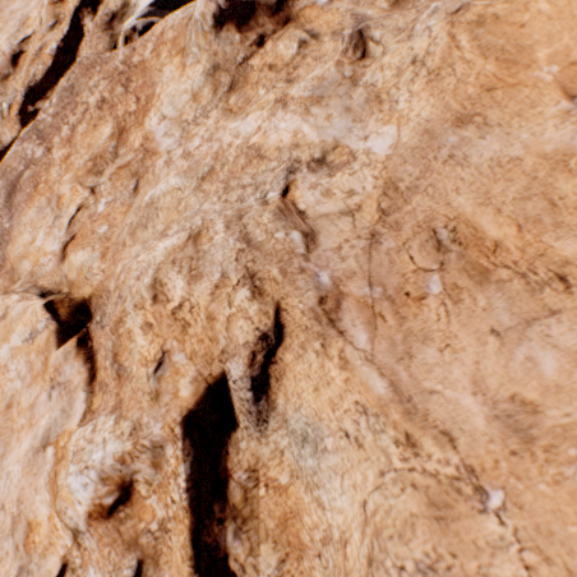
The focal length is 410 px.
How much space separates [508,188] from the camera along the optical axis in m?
13.0

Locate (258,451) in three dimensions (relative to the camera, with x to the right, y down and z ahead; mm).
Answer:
(-973, 5270, 13182)

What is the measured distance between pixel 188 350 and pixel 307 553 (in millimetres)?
7106

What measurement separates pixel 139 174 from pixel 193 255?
1042 cm

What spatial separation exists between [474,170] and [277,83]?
38.0 ft

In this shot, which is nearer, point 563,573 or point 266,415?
point 563,573

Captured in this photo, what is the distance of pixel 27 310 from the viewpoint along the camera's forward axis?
19296mm

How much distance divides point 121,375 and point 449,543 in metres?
11.8

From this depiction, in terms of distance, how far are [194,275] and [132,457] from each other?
637 centimetres

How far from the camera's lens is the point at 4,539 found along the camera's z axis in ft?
49.0

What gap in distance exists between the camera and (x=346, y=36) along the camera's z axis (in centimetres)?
1921

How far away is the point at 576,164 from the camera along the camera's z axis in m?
12.4

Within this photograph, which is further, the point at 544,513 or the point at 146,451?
the point at 146,451

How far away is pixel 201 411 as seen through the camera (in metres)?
13.4

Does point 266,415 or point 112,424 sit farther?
point 112,424

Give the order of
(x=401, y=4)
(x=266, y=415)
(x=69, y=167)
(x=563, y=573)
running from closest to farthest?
(x=563, y=573)
(x=266, y=415)
(x=401, y=4)
(x=69, y=167)

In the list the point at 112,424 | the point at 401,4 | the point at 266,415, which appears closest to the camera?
the point at 266,415

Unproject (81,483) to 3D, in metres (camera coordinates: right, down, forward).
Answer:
(-6.80, 6.38, 13.32)

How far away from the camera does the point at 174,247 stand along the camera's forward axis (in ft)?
51.6

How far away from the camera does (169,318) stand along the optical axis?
14.4m

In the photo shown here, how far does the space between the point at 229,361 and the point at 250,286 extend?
2590mm

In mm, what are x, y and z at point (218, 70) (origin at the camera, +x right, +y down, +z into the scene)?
(-3861, -12057, 22707)

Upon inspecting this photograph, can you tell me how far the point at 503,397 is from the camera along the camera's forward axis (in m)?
10.1
